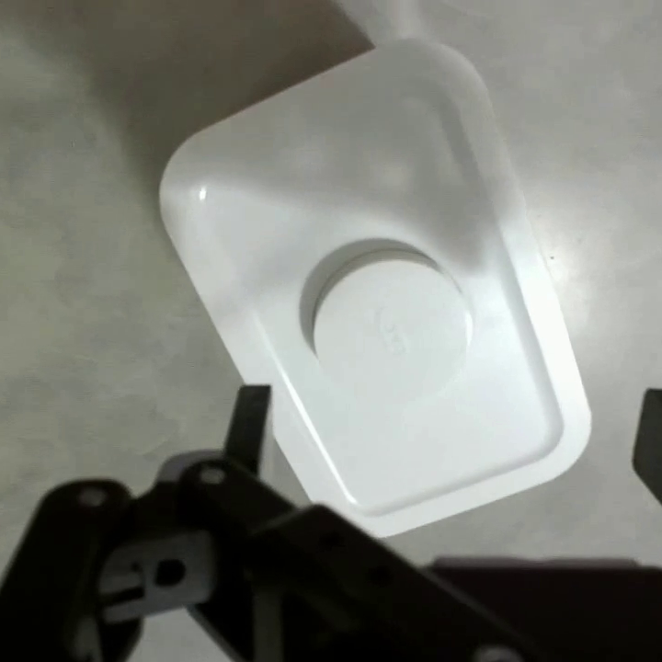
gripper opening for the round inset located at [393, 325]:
5.3 cm
